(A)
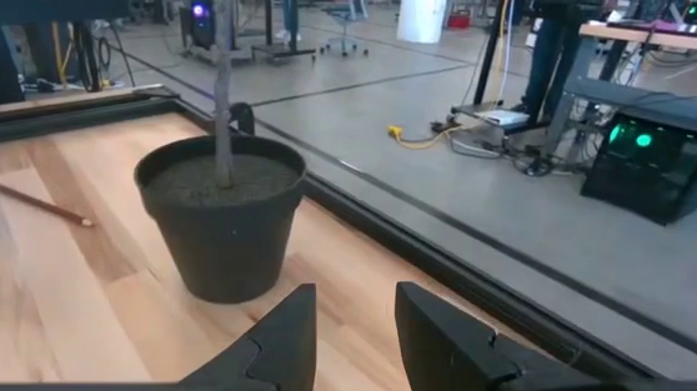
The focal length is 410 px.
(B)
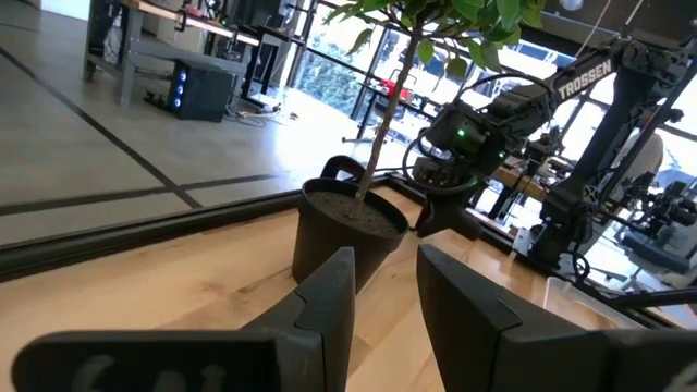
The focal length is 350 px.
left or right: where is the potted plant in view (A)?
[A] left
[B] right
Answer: A
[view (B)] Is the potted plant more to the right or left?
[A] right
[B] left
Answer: A
